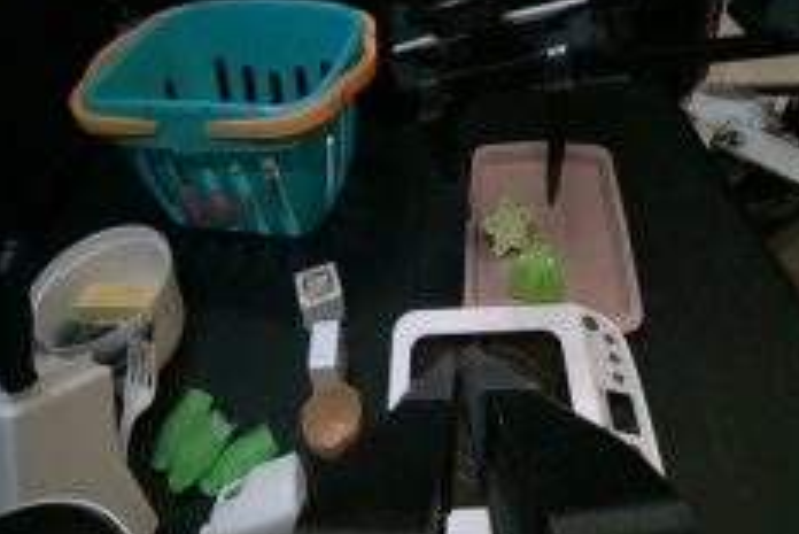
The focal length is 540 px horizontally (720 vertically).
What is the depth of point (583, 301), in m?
0.436
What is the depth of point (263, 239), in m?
0.511
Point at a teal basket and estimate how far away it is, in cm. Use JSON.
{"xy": [232, 87], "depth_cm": 57.4}
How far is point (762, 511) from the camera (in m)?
0.331
